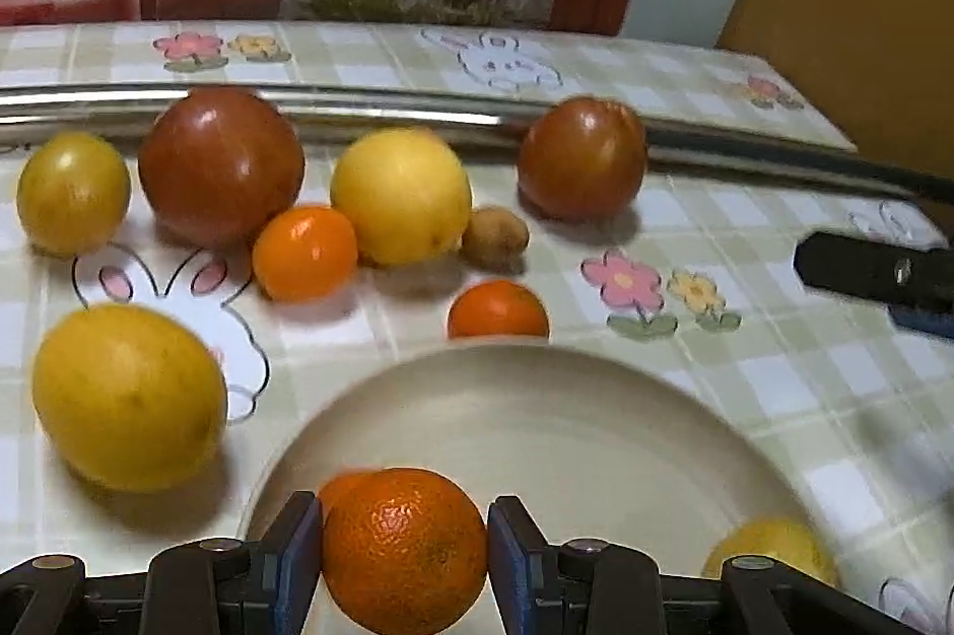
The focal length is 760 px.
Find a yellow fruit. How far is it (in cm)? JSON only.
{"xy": [129, 396], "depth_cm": 18.1}
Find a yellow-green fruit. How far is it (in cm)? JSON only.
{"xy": [72, 194], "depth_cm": 24.6}
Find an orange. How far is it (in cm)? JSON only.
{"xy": [405, 537], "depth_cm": 13.5}
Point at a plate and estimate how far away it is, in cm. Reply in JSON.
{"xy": [603, 450], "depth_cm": 25.0}
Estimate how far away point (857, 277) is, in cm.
17.8
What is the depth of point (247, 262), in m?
0.286
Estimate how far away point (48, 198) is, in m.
0.243
